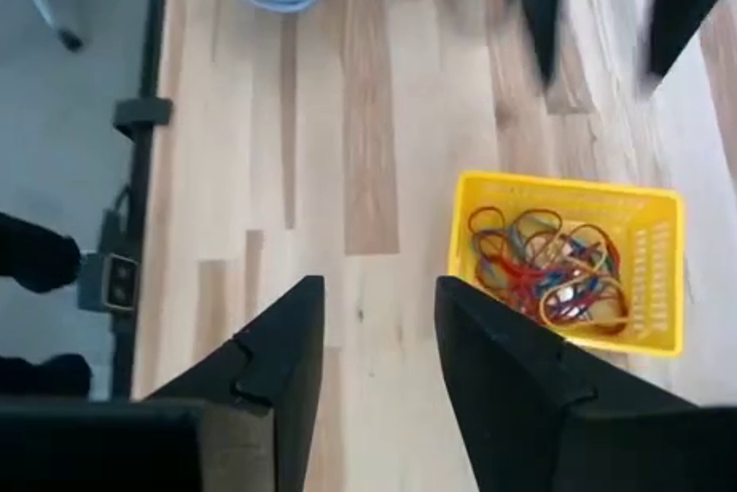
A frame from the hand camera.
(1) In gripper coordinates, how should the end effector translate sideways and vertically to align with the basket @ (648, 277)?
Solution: right by 21.8 cm, down by 12.2 cm
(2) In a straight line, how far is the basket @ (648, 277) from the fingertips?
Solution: 34.3 cm
